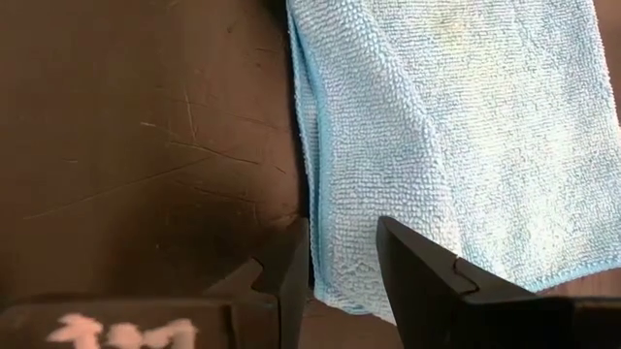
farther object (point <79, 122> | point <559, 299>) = point <79, 122>
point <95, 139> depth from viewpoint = 119 millimetres
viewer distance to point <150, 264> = 121 millimetres
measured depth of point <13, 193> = 112 millimetres
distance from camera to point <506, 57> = 159 millimetres
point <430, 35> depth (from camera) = 147 millimetres
